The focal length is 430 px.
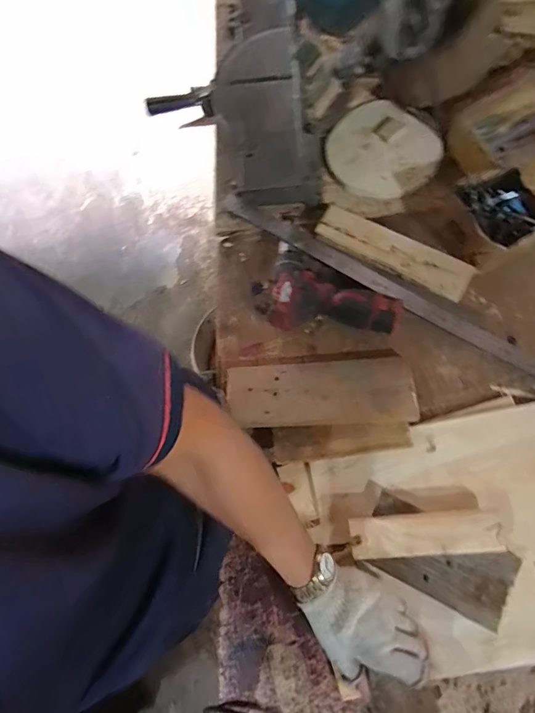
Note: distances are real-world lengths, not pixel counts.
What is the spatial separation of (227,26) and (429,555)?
3.091 ft

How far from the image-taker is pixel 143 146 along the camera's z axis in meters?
1.642

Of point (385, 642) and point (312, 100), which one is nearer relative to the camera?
point (385, 642)

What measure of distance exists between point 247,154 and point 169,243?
2.948ft

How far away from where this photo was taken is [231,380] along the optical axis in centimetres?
63.1

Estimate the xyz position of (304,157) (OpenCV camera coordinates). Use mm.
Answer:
(56, -304, 650)

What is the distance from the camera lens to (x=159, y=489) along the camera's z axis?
1.139 feet

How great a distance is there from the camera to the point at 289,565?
0.431m

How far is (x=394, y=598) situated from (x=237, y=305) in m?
0.452

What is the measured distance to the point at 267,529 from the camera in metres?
0.405

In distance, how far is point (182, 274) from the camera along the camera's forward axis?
150.8cm

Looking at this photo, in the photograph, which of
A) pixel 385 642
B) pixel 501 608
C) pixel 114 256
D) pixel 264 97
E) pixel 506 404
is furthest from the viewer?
pixel 114 256

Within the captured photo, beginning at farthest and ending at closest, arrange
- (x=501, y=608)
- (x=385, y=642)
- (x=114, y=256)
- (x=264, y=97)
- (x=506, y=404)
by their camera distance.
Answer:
(x=114, y=256) → (x=264, y=97) → (x=506, y=404) → (x=501, y=608) → (x=385, y=642)

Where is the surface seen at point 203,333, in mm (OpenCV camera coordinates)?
(-176, -64, 1173)

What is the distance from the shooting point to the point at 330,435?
22.74 inches

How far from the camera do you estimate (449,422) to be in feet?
1.893

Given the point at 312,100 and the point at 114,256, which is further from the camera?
the point at 114,256

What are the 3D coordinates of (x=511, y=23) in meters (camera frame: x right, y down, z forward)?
(0.386, -0.526, 0.673)

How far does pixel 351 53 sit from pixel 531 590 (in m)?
0.797

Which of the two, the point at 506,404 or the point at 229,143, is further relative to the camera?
the point at 229,143

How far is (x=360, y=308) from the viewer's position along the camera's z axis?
23.62 inches

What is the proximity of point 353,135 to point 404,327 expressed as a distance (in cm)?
33.9

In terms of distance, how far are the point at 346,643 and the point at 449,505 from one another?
8.22 inches
